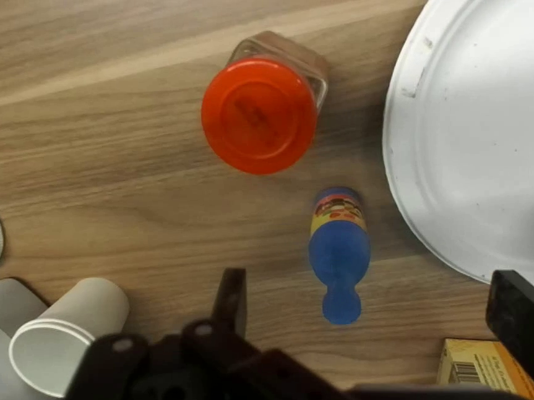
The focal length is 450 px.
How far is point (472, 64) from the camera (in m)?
0.25
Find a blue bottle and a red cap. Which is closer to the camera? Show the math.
Blue bottle: at (338, 239), depth: about 22.8 cm
Red cap: at (258, 101), depth: about 16.5 cm
Compare the depths: 16.5 < 22.8
Closer to the camera: red cap
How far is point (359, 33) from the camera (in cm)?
25.1
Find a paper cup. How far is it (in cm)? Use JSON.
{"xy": [51, 341], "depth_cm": 30.0}
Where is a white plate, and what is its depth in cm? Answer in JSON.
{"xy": [533, 97], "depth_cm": 25.6}
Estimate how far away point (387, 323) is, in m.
0.33
